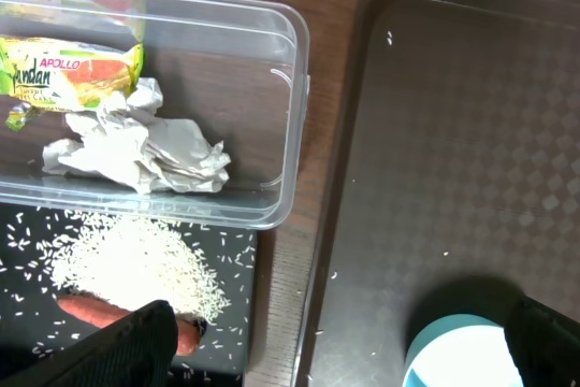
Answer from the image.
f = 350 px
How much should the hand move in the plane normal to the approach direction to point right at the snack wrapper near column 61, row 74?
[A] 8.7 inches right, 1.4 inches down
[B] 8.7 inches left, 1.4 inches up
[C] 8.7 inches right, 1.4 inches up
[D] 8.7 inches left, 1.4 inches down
[B]
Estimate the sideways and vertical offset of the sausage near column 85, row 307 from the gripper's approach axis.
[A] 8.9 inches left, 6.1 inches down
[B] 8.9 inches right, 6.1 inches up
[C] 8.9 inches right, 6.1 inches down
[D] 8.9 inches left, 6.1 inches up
[A]
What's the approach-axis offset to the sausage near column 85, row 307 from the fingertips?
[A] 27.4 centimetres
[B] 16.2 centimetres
[B]
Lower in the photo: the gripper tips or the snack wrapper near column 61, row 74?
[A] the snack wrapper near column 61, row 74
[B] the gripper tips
[B]
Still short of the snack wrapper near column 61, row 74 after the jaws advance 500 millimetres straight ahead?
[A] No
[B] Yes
[A]
